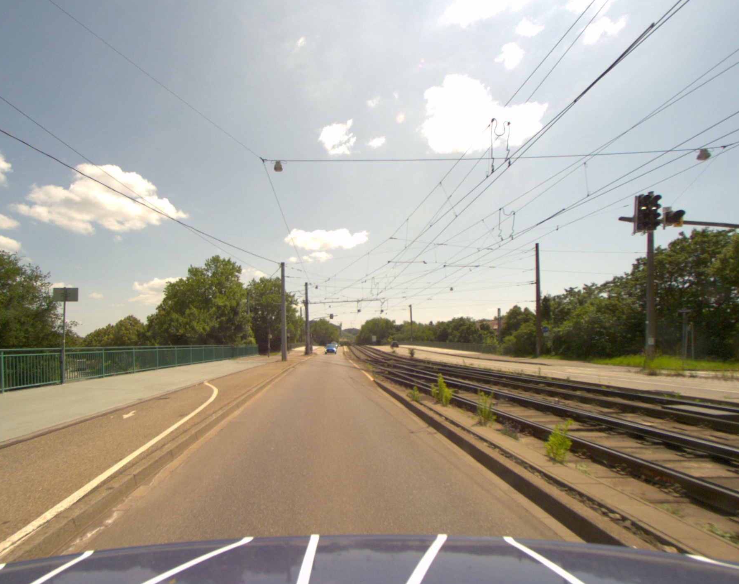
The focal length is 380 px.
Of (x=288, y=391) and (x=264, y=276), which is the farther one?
(x=264, y=276)

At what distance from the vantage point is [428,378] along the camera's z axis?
56.1ft

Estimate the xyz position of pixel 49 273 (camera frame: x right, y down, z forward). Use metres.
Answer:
(-35.66, -2.30, 37.72)

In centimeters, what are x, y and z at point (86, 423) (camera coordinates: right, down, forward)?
(-610, 277, 698)

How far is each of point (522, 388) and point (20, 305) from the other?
41.5 metres

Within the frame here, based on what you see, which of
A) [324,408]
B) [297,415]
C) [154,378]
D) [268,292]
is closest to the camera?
[297,415]

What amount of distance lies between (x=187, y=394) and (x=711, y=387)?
1784cm

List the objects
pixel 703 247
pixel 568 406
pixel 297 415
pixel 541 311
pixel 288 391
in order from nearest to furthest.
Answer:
1. pixel 297 415
2. pixel 568 406
3. pixel 288 391
4. pixel 703 247
5. pixel 541 311

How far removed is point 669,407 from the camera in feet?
31.0

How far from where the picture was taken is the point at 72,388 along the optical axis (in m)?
11.7

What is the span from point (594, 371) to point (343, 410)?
20.8 metres

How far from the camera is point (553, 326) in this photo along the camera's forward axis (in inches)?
1658

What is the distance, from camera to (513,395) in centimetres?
1204

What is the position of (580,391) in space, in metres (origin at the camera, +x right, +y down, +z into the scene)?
(6.37, 3.13, 12.38)

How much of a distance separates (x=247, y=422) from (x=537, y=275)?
39514 mm

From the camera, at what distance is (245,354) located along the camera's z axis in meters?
38.1

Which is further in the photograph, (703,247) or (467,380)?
(703,247)

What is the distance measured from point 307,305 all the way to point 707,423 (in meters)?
49.7

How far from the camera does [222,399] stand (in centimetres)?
970

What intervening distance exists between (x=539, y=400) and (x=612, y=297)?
31.8 m

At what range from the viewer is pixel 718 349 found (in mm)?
31527

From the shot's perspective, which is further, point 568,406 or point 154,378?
point 154,378

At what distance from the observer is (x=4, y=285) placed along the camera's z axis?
101ft
